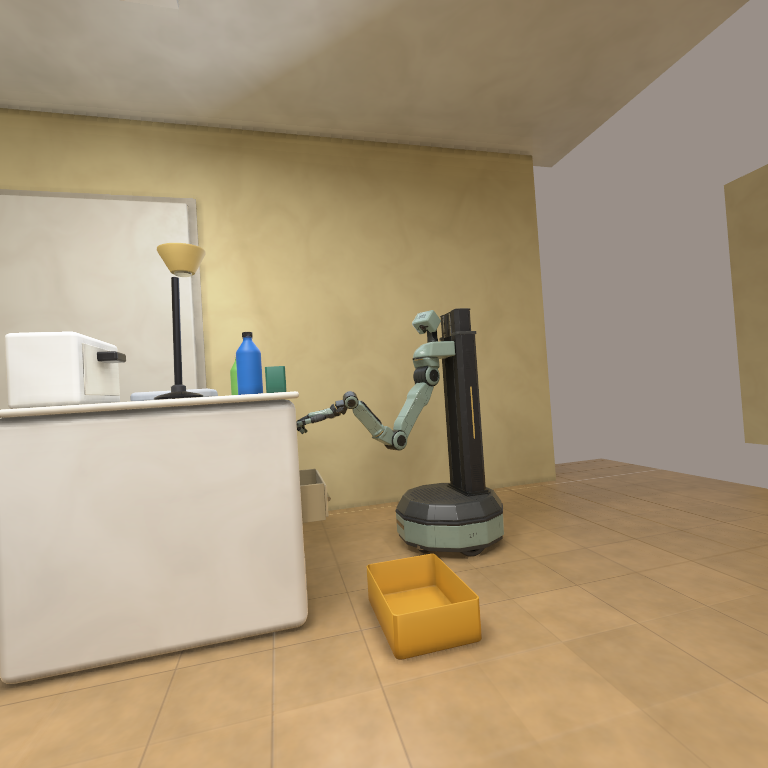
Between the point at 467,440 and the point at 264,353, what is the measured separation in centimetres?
158.3

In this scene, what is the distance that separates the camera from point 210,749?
1.013 meters

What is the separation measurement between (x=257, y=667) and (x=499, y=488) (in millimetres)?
2458

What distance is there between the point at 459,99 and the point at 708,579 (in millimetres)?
3049

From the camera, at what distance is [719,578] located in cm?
168.3

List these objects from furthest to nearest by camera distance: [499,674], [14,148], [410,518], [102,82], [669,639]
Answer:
[14,148]
[102,82]
[410,518]
[669,639]
[499,674]

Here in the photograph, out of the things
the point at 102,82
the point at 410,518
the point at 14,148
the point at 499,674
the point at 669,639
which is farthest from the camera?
the point at 14,148

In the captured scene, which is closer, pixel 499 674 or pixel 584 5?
pixel 499 674

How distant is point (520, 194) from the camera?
354.3cm

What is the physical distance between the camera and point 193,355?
9.170ft

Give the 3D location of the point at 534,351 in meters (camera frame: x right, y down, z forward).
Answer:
(1.268, -0.274, 3.522)

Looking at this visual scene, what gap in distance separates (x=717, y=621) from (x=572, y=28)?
9.559 ft

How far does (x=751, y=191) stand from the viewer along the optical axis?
4518 mm

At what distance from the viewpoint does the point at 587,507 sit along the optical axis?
2.727m

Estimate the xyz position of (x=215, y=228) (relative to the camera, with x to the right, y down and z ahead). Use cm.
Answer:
(-117.9, -108.8, 292.4)

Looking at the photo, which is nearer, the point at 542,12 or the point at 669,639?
the point at 669,639

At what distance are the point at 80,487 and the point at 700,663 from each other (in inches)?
76.78

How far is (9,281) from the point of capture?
255.0 centimetres

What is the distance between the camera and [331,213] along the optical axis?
10.277 feet

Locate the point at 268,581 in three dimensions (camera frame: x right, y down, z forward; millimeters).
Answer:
(-409, 699, 1480)

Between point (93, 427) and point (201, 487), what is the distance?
39.2 cm

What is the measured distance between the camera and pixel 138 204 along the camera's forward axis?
108.02 inches
